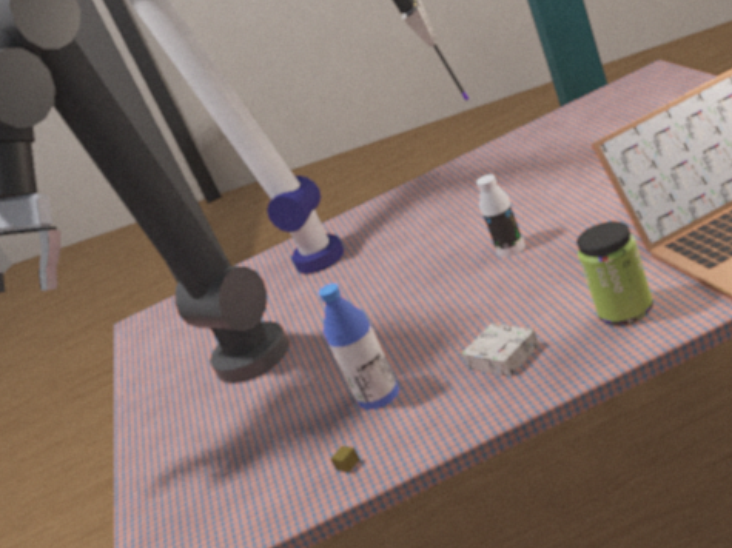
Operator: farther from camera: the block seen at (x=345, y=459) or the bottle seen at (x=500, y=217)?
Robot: The bottle
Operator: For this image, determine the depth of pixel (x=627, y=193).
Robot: Roughly 1.5 m
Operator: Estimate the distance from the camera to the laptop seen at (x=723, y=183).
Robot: Roughly 1.5 m
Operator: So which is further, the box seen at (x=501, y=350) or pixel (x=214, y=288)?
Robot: Pixel (x=214, y=288)
